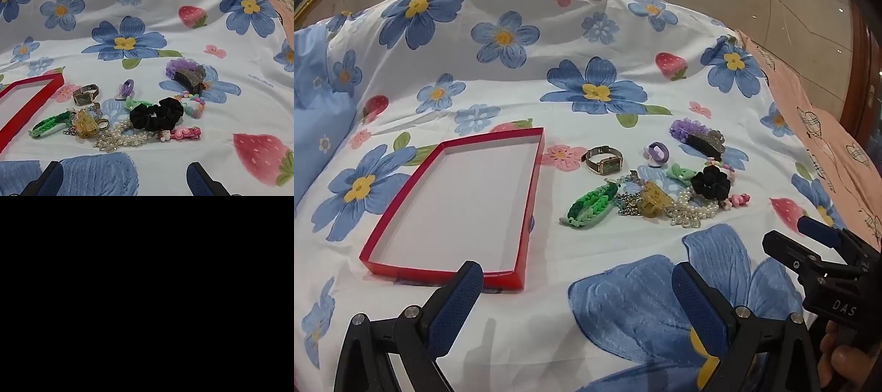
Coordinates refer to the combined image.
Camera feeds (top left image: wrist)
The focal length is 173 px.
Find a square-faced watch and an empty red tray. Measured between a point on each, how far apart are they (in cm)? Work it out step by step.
Square-faced watch: pixel (85, 95), depth: about 33.0 cm
Empty red tray: pixel (25, 116), depth: about 30.3 cm
Offset in the image plane: about 12.8 cm
Depth offset = 33.0 - 30.3 = 2.7 cm
Straight-line distance = sqrt(offset in the image plane^2 + depth offset^2) = sqrt(12.8^2 + 2.7^2) = 13.1 cm
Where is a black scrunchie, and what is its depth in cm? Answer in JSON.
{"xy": [156, 116], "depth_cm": 24.0}
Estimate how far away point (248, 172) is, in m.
0.163
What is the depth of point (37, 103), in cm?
33.8
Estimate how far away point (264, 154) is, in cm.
17.2
